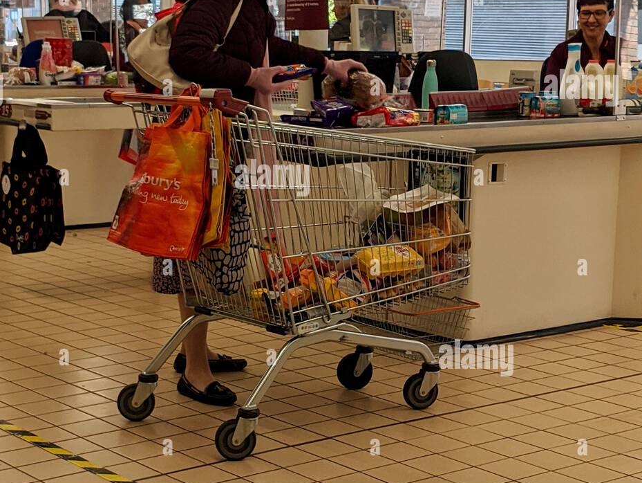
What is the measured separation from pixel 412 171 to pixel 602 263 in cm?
188

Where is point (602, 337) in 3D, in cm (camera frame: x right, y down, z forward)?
(132, 45, 529)

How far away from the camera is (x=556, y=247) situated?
518 centimetres

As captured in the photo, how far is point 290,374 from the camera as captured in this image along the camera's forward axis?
4594 millimetres

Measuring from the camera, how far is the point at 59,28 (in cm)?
946

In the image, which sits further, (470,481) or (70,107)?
(70,107)

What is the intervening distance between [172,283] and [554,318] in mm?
1829

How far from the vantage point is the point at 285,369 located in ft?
15.4

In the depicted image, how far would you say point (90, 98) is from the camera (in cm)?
702

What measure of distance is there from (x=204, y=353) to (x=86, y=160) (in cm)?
400

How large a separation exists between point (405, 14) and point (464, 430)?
532 cm

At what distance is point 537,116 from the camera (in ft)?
17.3

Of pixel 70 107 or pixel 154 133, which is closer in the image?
pixel 154 133

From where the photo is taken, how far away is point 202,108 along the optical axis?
347cm

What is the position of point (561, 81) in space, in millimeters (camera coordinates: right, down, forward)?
(1204, -802, 5589)

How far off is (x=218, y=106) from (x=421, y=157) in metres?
1.14

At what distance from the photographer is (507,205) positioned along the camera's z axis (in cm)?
494

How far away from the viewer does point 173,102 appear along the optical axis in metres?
3.47

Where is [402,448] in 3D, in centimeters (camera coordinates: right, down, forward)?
(27, 69, 371)

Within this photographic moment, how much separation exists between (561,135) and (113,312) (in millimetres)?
2367

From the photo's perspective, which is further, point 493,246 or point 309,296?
point 493,246

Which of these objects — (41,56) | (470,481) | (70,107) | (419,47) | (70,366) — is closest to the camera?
(470,481)

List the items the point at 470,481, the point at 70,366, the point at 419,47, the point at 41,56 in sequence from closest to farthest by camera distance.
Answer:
the point at 470,481
the point at 70,366
the point at 41,56
the point at 419,47
